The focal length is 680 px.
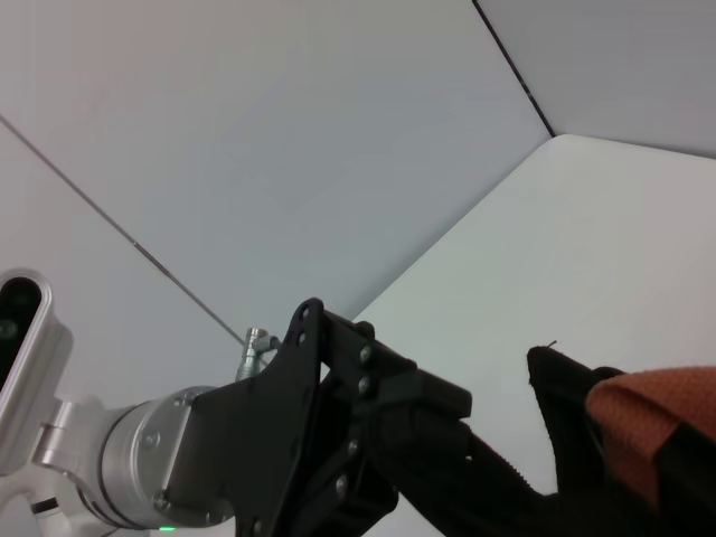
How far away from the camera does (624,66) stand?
1.871ft

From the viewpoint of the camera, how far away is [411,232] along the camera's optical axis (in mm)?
733

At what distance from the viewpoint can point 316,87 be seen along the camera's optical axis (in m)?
0.645

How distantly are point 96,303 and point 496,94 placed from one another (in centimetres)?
45.1

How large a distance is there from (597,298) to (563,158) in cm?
22.0

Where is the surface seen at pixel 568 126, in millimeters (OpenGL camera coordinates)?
(214, 151, -718)

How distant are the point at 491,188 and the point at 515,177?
3.1 cm

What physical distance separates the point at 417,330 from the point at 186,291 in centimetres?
23.1

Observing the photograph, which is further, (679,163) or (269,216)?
(269,216)

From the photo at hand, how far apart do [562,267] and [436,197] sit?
19.6 cm

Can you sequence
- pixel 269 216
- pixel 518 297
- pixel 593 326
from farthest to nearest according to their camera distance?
pixel 269 216, pixel 518 297, pixel 593 326

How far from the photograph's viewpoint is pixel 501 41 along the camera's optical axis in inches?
27.50

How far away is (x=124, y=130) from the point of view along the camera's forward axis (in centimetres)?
59.9

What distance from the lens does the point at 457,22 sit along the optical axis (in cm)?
67.3

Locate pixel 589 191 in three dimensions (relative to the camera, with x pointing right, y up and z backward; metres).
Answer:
(0.205, 0.072, -0.625)

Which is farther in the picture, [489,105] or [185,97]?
[489,105]

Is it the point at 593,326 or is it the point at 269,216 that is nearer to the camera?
the point at 593,326

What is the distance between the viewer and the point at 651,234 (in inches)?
21.05

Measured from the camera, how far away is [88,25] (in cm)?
56.3

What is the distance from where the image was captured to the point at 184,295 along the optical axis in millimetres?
670

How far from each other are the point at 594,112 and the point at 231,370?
0.449 metres

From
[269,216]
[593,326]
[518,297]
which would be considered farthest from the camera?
[269,216]

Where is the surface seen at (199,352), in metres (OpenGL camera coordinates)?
(-0.170, -0.085, -0.696)
